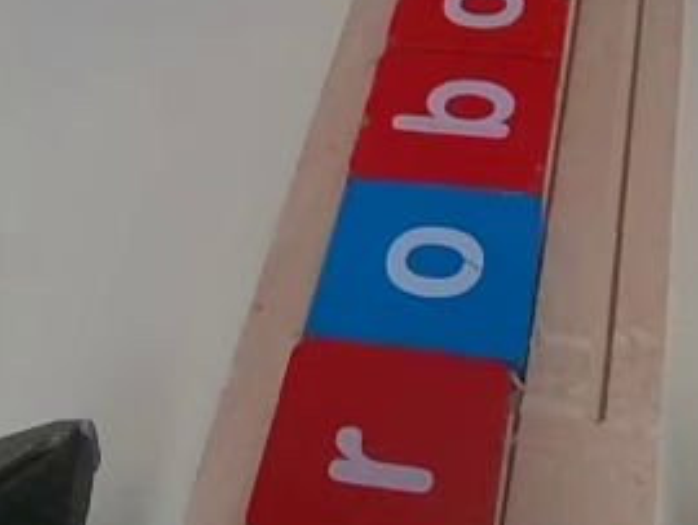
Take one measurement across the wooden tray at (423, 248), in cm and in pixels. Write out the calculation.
Physical size ≈ 6.0 cm
Edge pixels: (276, 240), (665, 263)
Apparent size = sqrt((665 - 276)^2 + (263 - 240)^2) = 390 px
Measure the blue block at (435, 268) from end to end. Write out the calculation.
Physical size ≈ 3.2 cm
Edge pixels: (328, 249), (537, 286)
Apparent size = sqrt((537 - 328)^2 + (286 - 249)^2) = 212 px
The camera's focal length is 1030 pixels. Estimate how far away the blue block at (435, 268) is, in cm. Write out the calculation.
Depth = focal length * physical size / apparent size = 1030 * 3.2 / 212 = 15.5 cm
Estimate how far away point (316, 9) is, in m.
0.204
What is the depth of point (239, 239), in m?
0.171
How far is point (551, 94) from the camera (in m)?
0.170
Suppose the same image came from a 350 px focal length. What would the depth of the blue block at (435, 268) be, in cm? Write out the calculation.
Depth = focal length * physical size / apparent size = 350 * 3.2 / 212 = 5.3 cm
